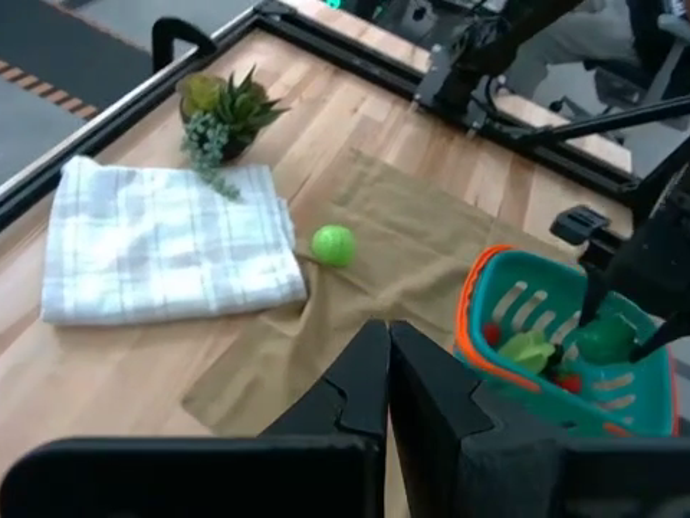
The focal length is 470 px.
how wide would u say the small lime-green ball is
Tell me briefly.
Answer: Around 1.9 in, I'd say.
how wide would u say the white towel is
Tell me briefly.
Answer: Around 9.8 in, I'd say.
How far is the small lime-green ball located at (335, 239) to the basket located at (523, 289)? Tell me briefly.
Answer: That's roughly 9.1 in.
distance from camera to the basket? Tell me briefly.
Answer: Around 21.8 in.
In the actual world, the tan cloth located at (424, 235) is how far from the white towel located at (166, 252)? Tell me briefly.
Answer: That's roughly 13.0 in.
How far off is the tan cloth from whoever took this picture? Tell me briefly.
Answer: 25.0 in.
